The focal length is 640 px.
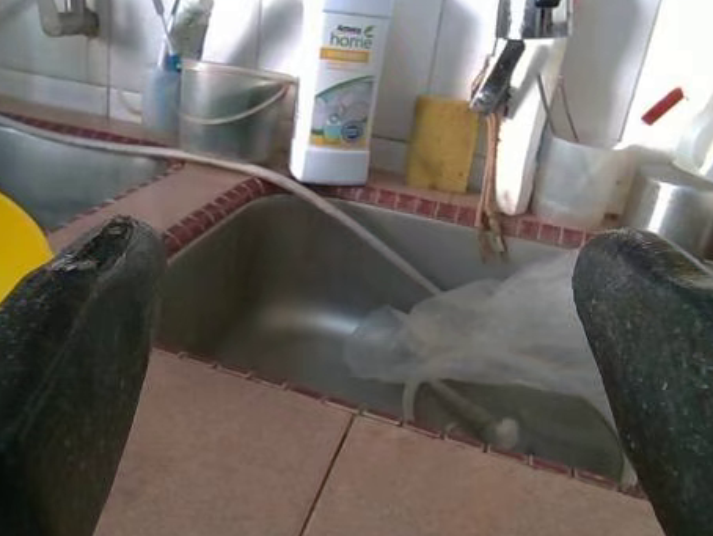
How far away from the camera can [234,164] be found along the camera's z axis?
1.961ft

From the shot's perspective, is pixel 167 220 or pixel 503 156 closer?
pixel 167 220

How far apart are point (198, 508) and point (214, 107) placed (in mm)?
424

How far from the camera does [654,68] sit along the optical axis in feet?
1.896

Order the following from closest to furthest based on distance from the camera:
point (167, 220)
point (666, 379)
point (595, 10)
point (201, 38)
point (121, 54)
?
1. point (666, 379)
2. point (167, 220)
3. point (595, 10)
4. point (201, 38)
5. point (121, 54)

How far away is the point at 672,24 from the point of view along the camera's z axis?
1.845 feet

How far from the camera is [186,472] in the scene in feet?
0.831

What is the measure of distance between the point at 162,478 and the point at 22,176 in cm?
57.4

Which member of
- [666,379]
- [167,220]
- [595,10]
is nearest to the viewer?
[666,379]

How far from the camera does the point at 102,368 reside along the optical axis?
0.073 m

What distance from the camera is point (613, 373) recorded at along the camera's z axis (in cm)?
9.3

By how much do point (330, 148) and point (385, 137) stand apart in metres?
0.096

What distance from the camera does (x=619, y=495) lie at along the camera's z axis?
27.8 cm

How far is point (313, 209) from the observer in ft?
1.984

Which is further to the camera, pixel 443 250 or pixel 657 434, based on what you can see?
pixel 443 250

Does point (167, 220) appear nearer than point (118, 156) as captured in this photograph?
Yes

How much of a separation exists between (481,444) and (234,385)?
117 mm

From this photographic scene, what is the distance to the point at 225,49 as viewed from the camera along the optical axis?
2.205ft

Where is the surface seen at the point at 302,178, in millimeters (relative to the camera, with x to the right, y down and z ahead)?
(-52, -86, 598)

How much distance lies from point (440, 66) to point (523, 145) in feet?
0.407

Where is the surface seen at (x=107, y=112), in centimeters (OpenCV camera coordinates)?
(-30.3, -18.9, 73.9)

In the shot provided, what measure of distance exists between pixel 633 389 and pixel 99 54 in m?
0.762

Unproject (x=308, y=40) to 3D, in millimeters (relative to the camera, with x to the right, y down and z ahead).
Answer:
(-44, -208, 561)
